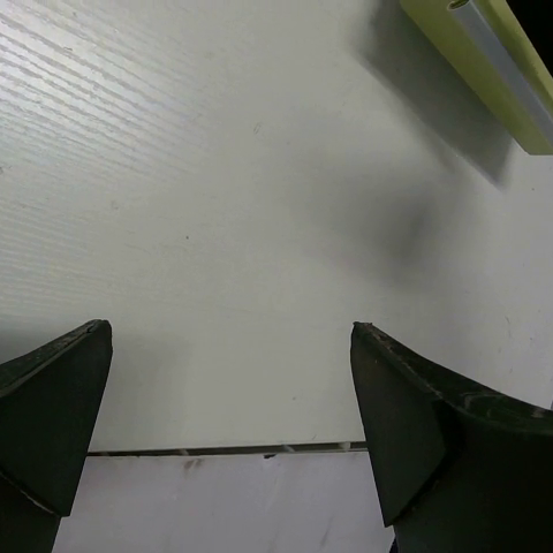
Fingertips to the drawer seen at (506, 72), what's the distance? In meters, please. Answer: 0.280 m.
